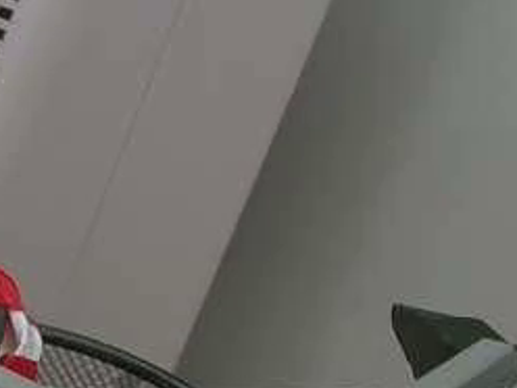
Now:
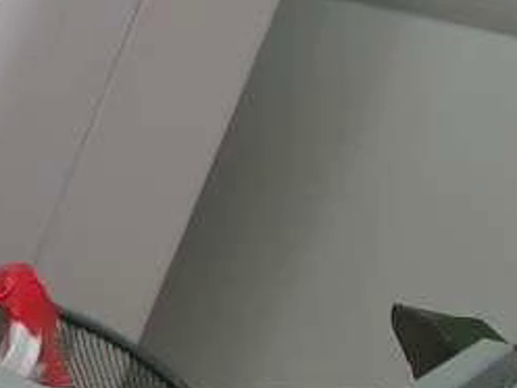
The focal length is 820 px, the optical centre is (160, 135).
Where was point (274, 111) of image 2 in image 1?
[334, 63]
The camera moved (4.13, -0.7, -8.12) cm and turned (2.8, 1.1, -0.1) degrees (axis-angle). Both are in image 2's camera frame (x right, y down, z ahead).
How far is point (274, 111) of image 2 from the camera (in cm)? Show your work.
Match in image 1: (334, 63)
Lens distortion: small
Corrected for the turn = (334, 63) rotated by (-2.8, -1.1, 0.1) degrees = (317, 104)
Disparity in x = 317 − 274 = 43 px
Pixels from centre = 317 − 160 = 157 px
Depth = (focal length × move right − pixels from centre × move ahead) / disparity = (820 × 4.13 − 157 × (-8.12)) / 43 = (3386.6 − (-1274.84)) / 43 = 4661.44 / 43 = 108.4 cm
